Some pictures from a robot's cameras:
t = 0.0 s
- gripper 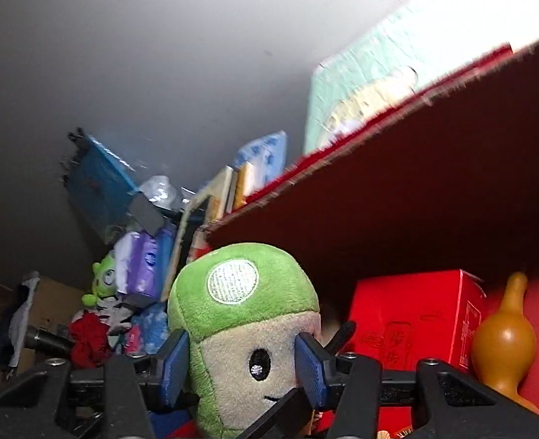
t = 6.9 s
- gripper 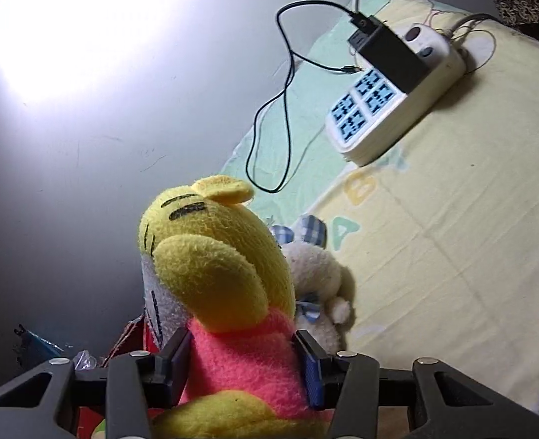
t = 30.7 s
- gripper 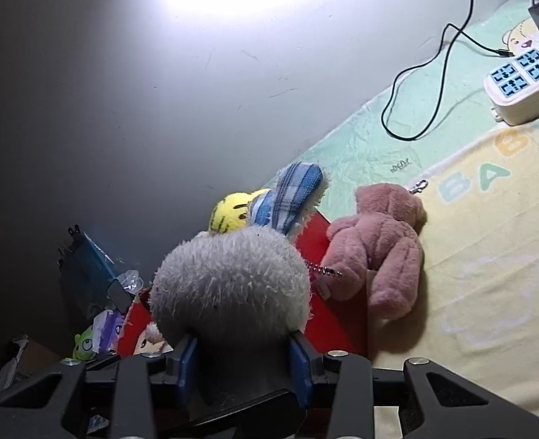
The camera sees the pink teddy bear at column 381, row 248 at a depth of 0.31 m.
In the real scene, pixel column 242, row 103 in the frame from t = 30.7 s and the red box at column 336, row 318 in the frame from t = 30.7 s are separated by 0.54 m, point to point.
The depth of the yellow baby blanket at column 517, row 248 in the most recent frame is 0.25 m.
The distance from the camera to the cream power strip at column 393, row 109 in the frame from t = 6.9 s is 0.33 m.
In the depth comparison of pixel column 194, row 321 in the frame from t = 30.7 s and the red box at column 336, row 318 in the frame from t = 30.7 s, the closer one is pixel column 194, row 321 in the frame from t = 30.7 s.
